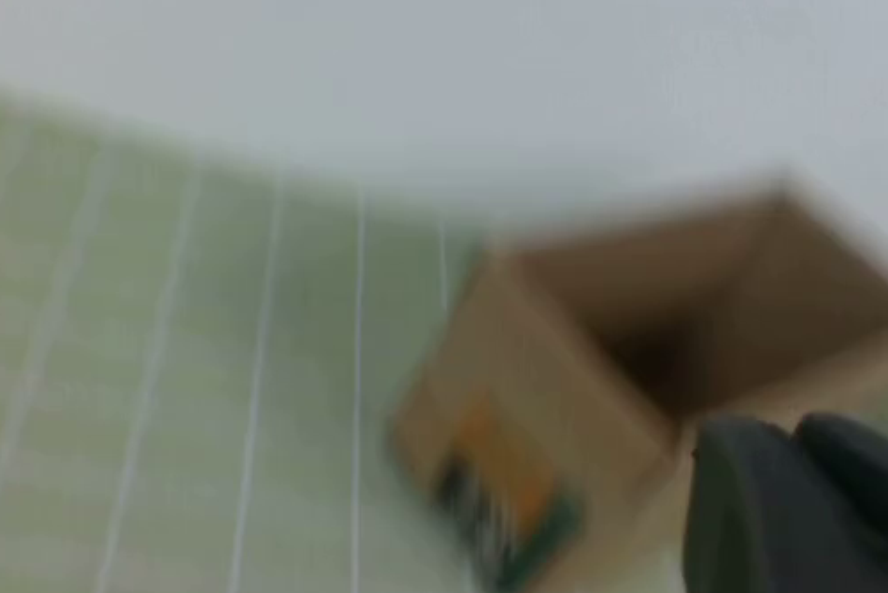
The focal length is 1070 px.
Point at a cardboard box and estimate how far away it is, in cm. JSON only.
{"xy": [572, 378], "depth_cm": 40.0}
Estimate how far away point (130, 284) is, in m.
0.54
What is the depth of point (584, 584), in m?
0.45
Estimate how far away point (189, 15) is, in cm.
58.1
